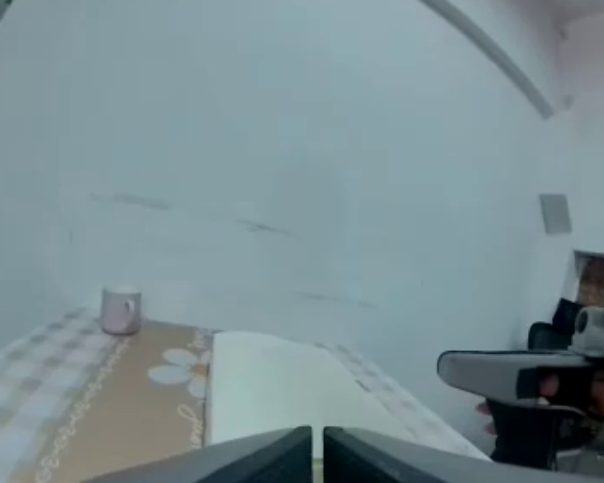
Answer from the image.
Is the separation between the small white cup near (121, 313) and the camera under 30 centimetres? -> No
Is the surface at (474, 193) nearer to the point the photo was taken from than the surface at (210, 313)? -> No
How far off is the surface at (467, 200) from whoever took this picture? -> Its depth is about 89.2 centimetres.
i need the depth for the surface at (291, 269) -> 70.2 centimetres, roughly.
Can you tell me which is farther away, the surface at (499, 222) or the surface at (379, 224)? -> The surface at (499, 222) lies farther out.
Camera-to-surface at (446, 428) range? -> The camera is 35.0 centimetres from the surface at (446, 428).
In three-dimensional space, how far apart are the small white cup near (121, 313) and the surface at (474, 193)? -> 116.9 centimetres or so.
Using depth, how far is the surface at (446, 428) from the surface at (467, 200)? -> About 81.9 centimetres.
